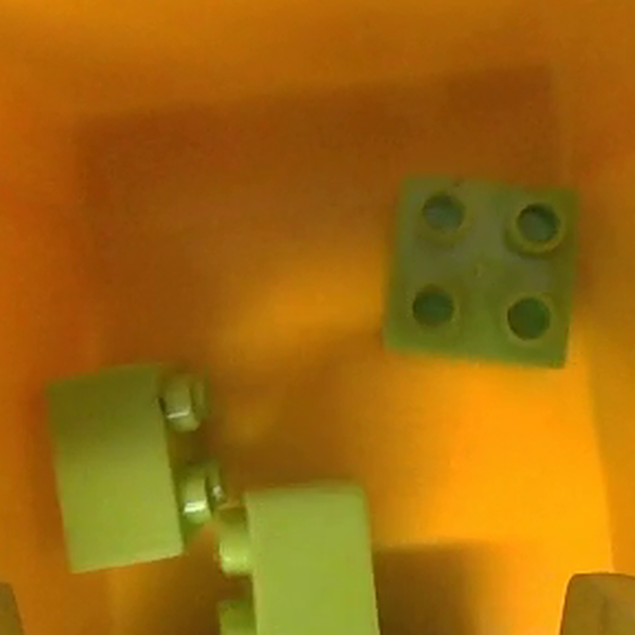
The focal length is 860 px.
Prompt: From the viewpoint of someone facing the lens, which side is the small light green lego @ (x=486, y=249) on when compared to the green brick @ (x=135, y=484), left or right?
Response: left

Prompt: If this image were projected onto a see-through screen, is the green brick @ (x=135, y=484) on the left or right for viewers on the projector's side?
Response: left

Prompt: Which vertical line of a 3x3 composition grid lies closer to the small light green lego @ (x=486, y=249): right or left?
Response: right

